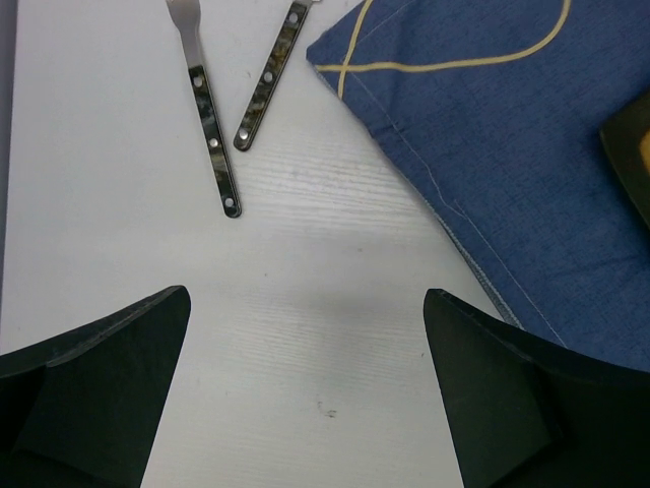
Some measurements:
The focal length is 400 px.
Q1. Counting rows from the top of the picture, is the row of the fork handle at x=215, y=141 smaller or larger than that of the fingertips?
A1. Smaller.

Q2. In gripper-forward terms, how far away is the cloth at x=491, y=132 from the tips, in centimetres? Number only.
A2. 16.3

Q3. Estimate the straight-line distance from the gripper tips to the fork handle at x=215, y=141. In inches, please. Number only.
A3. 7.6

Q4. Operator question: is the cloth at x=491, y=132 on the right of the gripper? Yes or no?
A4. Yes.

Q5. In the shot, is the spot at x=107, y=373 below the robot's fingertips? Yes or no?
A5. Yes.

